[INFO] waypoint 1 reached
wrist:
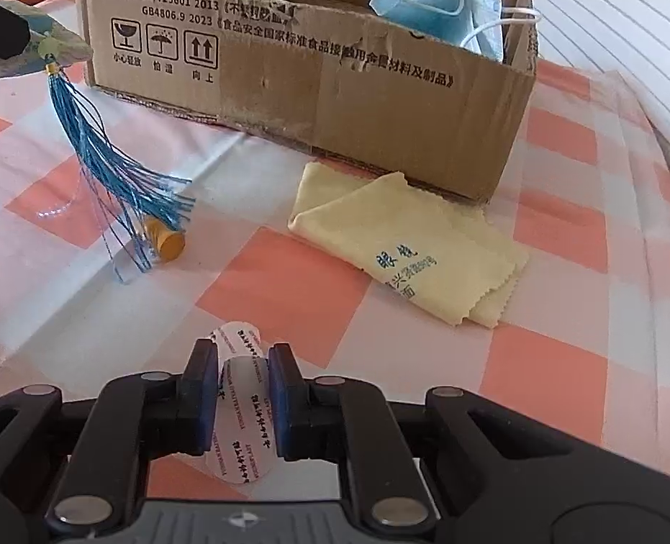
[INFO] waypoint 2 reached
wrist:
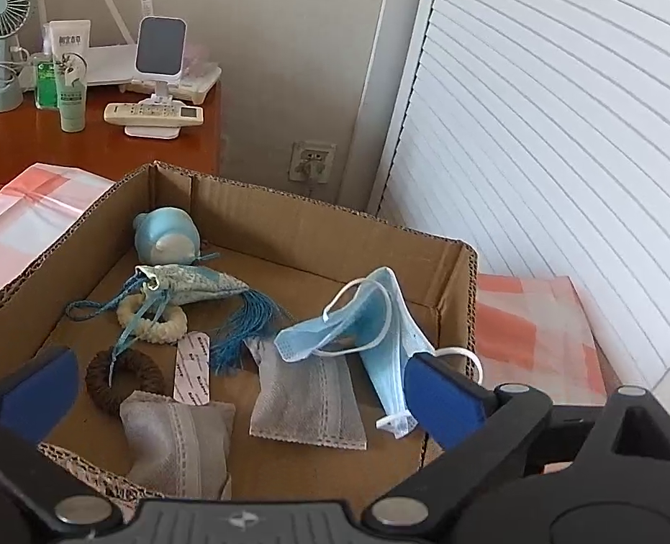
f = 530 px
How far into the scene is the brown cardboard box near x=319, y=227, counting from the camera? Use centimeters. Around 39.3 cm.
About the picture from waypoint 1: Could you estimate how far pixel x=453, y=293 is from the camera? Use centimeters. Around 22.0 cm.
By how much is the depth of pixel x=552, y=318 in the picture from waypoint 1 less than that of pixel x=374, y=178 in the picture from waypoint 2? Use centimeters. 86.6 cm.
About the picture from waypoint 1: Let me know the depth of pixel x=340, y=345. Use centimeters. Around 20.2 cm.
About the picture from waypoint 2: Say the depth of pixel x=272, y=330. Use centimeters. Around 35.2 cm.
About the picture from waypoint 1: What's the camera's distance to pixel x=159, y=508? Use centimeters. Around 5.7 cm.
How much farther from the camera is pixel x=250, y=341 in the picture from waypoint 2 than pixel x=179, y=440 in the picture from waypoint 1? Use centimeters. 24.0 cm.
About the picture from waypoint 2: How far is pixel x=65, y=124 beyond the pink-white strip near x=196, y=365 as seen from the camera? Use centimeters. Around 32.3 cm.
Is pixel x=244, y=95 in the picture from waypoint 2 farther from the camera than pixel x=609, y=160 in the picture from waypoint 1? Yes.
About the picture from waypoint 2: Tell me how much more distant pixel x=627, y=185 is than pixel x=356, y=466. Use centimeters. Around 13.9 cm.
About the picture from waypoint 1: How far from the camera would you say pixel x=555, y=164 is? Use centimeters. Around 32.3 cm.
